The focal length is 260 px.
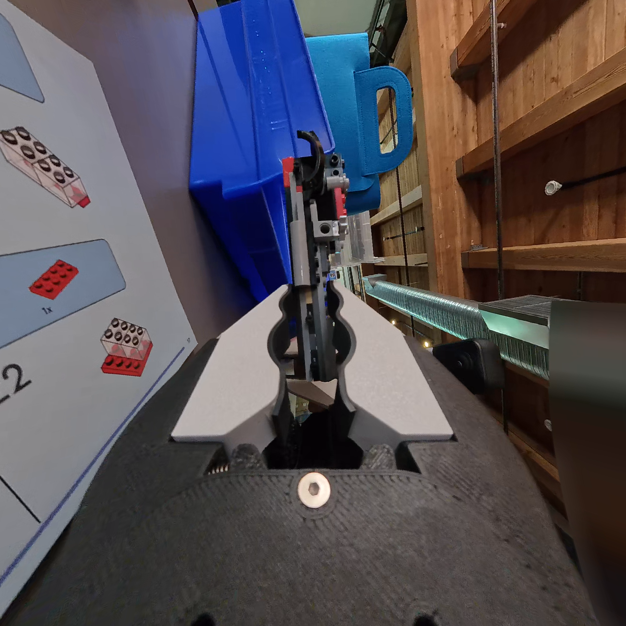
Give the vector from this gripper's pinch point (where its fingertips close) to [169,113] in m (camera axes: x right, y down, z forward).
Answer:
(-0.094, -0.113, 0.018)

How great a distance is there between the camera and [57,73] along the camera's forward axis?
0.280ft

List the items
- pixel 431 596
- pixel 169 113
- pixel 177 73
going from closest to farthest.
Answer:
pixel 431 596 < pixel 169 113 < pixel 177 73

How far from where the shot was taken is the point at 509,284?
10.891 feet

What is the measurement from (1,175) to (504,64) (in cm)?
449.2

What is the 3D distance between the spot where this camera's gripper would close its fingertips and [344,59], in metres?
0.581

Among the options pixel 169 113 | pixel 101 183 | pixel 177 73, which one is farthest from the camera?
pixel 177 73

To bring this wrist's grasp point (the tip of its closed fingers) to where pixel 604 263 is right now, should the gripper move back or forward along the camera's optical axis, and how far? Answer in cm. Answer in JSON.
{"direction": "forward", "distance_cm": 184.3}

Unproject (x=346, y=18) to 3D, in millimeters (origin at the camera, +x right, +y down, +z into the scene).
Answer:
(545, -4846, 4325)

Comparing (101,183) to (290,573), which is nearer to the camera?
(290,573)

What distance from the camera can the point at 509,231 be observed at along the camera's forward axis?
321.8cm

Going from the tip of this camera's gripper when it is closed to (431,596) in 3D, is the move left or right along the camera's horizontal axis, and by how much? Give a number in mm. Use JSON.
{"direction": "right", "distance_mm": 17}

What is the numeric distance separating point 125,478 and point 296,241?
0.107 meters

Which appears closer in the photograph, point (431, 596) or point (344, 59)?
point (431, 596)

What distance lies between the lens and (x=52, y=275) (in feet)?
0.236

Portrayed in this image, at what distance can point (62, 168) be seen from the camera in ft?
0.266

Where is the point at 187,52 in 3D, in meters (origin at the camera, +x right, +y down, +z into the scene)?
(-0.110, -0.230, 0.232)

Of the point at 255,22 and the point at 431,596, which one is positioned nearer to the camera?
the point at 431,596

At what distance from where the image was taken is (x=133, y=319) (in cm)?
10.1

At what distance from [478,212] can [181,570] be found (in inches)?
180.83

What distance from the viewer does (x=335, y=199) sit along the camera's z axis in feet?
0.446

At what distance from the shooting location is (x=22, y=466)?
58 mm

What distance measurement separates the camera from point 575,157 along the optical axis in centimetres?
234.6

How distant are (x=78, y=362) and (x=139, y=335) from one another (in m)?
0.028

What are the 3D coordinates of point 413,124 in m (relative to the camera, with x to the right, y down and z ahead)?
(1.751, -3.267, 4.557)

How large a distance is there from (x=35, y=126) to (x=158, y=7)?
0.196 m

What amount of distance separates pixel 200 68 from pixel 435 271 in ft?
13.578
